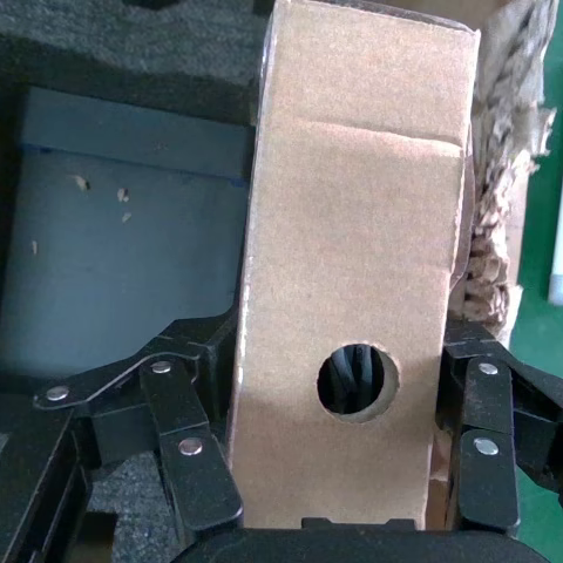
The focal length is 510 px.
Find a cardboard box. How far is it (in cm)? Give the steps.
Position in the image: (364, 108)
Endpoints: (245, 258), (449, 279)
Apparent size = √((449 − 245)² + (279 − 258)²) = 205 px
True size ≈ 5.0 cm
Depth = focal length × true size ÷ apparent size = 510 × 5.0 ÷ 205 = 12.4 cm
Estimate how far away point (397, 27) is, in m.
0.12
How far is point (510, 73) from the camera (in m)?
0.18
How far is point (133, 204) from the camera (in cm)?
37.2
